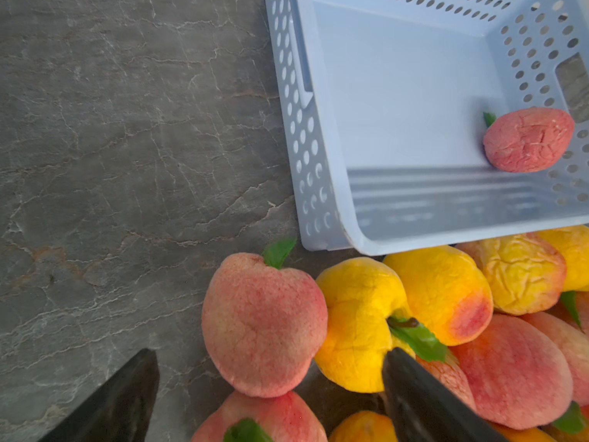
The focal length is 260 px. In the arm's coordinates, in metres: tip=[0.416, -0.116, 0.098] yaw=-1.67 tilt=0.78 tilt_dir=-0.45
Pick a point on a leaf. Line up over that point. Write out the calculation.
Leaf: at (275, 262)
Spot straight below the gripper: (249, 343)
Error right in the image: about 0.018 m
Error up in the image: about 0.036 m
Image right, in the arm's axes = (cos(yaw), sin(yaw)) = (cos(-1.67), sin(-1.67)) = (-0.099, -0.995)
Image up, in the arm's axes = (-sin(yaw), cos(yaw)) = (0.995, -0.099)
Move = error right * image right + error up * image up = 0.018 * (-0.099, -0.995) + 0.036 * (0.995, -0.099) = (0.034, -0.021) m
Goal = tip + move = (0.416, -0.116) + (0.034, -0.021) = (0.450, -0.137) m
Distance to move = sqrt(0.034^2 + (-0.021)^2) = 0.040 m
Lined up before moving (within 0.02 m)? 0.040 >= 0.02, so no
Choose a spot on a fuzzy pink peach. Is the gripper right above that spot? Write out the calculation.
Fuzzy pink peach: at (265, 313)
Spot straight below the gripper: (249, 343)
Error right in the image: about 0.006 m
Error up in the image: about 0.012 m
Image right, in the arm's axes = (cos(yaw), sin(yaw)) = (cos(-1.67), sin(-1.67)) = (-0.099, -0.995)
Image up, in the arm's axes = (-sin(yaw), cos(yaw)) = (0.995, -0.099)
Move = error right * image right + error up * image up = 0.006 * (-0.099, -0.995) + 0.012 * (0.995, -0.099) = (0.011, -0.007) m
Goal = tip + move = (0.416, -0.116) + (0.011, -0.007) = (0.427, -0.123) m
Distance to move = sqrt(0.011^2 + (-0.007)^2) = 0.013 m
Lined up (within 0.02 m)? 0.013 < 0.02, so yes
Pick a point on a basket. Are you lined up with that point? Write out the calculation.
Basket: at (399, 55)
Spot straight below the gripper: (249, 343)
Error right in the image: about 0.178 m
Error up in the image: about 0.251 m
Image right, in the arm's axes = (cos(yaw), sin(yaw)) = (cos(-1.67), sin(-1.67)) = (-0.099, -0.995)
Image up, in the arm's axes = (-sin(yaw), cos(yaw)) = (0.995, -0.099)
Move = error right * image right + error up * image up = 0.178 * (-0.099, -0.995) + 0.251 * (0.995, -0.099) = (0.232, -0.202) m
Goal = tip + move = (0.416, -0.116) + (0.232, -0.202) = (0.648, -0.318) m
Distance to move = sqrt(0.232^2 + (-0.202)^2) = 0.308 m
Lined up (within 0.02 m)? 0.308 >= 0.02, so no
